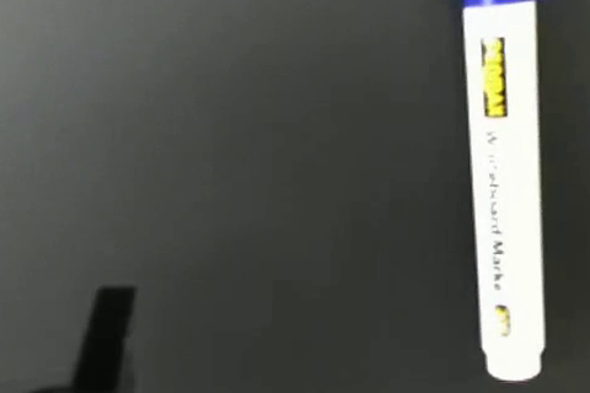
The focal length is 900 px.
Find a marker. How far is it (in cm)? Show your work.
Pixel: (508, 162)
Opposite edges: (467, 108), (539, 105)
Apparent size = √((539 - 467)² + (108 - 105)²) = 72 px
True size ≈ 1.6 cm
Depth = focal length · true size / apparent size = 900 · 1.6 / 72 = 20.0 cm
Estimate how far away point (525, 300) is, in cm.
22.3
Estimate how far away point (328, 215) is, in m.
0.23
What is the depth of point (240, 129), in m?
0.23
